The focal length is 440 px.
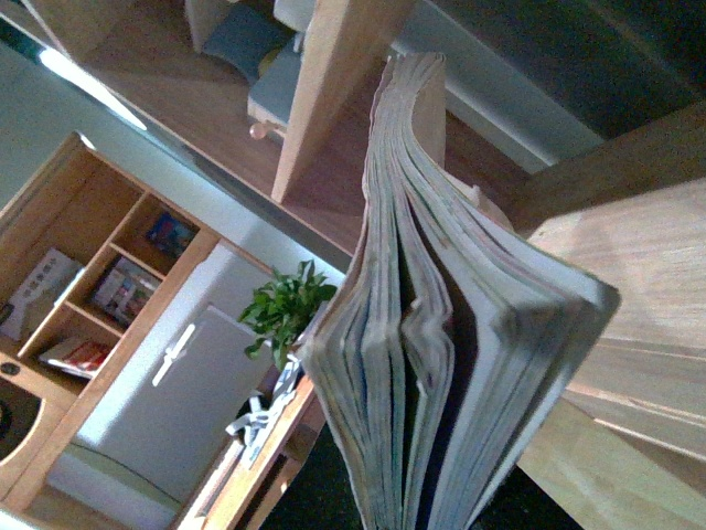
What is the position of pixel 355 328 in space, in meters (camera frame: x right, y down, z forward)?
(0.000, 0.009, 0.066)

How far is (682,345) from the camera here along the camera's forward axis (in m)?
0.326

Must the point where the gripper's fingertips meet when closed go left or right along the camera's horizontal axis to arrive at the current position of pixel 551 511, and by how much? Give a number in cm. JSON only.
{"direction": "right", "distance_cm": 1.9}

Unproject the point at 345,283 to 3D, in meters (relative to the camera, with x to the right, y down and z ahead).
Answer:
(-0.001, 0.002, 0.073)

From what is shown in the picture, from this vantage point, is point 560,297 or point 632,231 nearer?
point 560,297

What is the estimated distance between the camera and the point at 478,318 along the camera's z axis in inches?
2.50

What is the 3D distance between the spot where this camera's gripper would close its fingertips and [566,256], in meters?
0.495

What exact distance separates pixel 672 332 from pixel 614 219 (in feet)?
0.614

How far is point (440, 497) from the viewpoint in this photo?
65 millimetres

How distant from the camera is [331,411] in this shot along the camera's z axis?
66 millimetres

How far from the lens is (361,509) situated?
0.196 feet

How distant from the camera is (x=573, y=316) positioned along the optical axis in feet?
0.201

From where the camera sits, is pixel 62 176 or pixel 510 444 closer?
pixel 510 444

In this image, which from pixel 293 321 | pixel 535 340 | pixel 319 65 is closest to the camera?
pixel 535 340

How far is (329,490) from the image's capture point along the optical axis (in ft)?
0.201

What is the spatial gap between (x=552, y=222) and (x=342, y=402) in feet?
2.048

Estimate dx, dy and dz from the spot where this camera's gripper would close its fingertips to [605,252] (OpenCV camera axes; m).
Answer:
(0.262, -0.042, 0.368)

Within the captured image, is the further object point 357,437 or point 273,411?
point 273,411

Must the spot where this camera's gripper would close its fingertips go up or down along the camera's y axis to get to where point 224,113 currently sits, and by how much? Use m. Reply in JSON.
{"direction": "up", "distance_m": 0.237}

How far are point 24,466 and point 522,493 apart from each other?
1.763 meters

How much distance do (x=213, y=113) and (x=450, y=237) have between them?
60.0 centimetres

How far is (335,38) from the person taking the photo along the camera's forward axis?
0.270 meters

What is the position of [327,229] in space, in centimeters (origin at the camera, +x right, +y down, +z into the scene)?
(-3.8, -5.9, 64.0)

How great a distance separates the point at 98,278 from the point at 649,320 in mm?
1618

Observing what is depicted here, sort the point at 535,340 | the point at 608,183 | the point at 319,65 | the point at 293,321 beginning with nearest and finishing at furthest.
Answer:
the point at 535,340, the point at 319,65, the point at 608,183, the point at 293,321

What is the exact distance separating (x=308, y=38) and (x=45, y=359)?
154.4 cm

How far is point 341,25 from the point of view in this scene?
10.29 inches
